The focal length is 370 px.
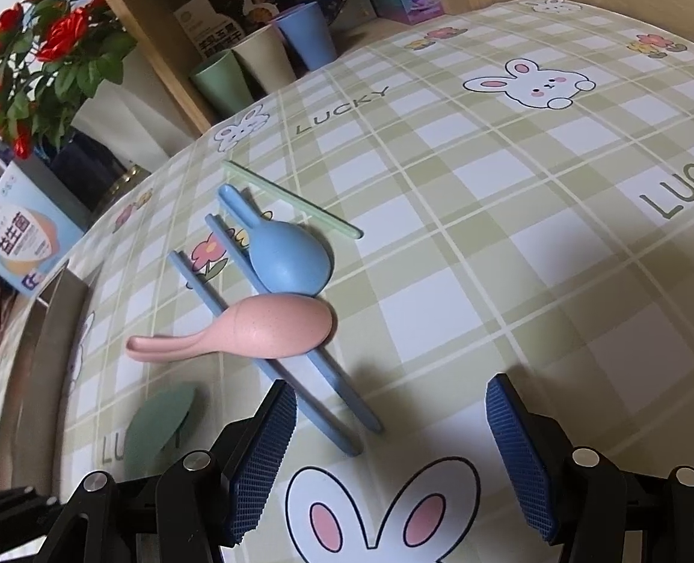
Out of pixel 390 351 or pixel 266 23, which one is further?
pixel 266 23

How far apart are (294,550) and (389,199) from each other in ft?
0.58

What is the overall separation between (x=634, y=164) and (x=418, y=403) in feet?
0.54

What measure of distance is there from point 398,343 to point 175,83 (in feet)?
1.51

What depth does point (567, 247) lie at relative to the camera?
0.450 feet

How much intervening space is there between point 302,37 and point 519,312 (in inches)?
20.56

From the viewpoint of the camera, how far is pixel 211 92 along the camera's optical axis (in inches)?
17.83

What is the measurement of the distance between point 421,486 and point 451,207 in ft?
0.43

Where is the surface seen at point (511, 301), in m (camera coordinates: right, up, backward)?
(0.064, -0.008, -0.135)

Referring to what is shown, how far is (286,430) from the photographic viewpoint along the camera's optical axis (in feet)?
0.35

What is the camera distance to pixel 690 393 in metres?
0.08

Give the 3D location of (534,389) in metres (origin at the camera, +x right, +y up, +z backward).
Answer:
(0.063, -0.037, -0.112)

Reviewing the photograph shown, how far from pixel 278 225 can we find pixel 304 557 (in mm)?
164

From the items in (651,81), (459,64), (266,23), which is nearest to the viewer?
(651,81)

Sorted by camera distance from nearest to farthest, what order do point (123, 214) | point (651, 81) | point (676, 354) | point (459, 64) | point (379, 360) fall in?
point (676, 354), point (379, 360), point (651, 81), point (459, 64), point (123, 214)

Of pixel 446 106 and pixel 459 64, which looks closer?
pixel 446 106

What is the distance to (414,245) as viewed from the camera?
175 mm

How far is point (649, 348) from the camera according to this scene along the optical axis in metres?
0.10

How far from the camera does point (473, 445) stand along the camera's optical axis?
0.362 feet

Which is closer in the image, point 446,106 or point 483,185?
point 483,185

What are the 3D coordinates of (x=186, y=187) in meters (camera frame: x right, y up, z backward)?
(-0.175, 0.101, -0.367)

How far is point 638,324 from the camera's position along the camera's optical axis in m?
0.10

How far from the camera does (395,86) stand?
30.0 centimetres
